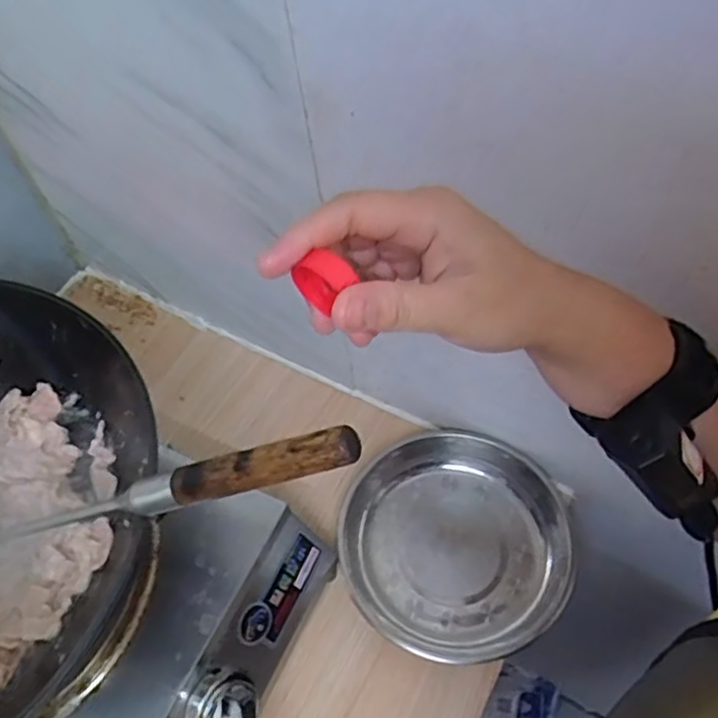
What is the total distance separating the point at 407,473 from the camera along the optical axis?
0.674 meters

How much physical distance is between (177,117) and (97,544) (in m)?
0.333

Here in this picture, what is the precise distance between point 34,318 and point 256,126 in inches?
8.84

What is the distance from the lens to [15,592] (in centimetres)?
46.9

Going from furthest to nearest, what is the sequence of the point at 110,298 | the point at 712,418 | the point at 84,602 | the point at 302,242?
the point at 110,298
the point at 84,602
the point at 712,418
the point at 302,242

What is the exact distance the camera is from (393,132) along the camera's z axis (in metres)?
0.436

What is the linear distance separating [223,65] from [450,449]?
404 millimetres

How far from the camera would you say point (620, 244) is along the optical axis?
1.380 feet

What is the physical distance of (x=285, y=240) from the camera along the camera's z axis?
0.884ft

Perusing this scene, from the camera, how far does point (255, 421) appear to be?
744 mm

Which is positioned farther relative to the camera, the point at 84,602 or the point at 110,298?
the point at 110,298

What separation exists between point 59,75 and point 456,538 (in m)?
0.564

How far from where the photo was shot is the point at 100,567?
0.450 metres

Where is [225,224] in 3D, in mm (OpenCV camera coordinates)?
(-124, -125, 621)

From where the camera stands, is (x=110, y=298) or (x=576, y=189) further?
(x=110, y=298)

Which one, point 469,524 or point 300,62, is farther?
point 469,524

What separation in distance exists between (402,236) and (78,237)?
67.8 cm

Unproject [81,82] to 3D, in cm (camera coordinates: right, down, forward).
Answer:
(-23.9, -23.8, 57.5)

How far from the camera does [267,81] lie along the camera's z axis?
45.5 cm

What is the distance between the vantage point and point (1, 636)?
432mm

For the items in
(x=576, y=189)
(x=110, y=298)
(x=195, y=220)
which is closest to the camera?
(x=576, y=189)

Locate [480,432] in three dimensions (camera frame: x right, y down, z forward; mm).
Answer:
(124, 76, 684)

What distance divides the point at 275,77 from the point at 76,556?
0.354 meters
